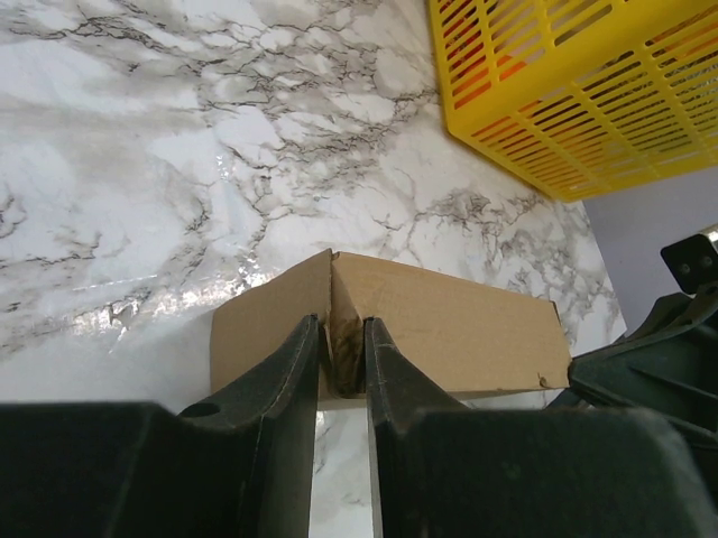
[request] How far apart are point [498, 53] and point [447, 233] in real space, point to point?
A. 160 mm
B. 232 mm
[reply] A
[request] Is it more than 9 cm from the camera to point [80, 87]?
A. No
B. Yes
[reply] B
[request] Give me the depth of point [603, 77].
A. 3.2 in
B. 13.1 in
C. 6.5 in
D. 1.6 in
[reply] B
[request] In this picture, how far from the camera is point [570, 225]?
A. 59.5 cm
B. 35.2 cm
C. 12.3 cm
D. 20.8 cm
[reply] A
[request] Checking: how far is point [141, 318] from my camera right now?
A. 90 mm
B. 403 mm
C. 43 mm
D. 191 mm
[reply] D
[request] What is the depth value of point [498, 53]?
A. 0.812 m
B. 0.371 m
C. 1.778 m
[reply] B
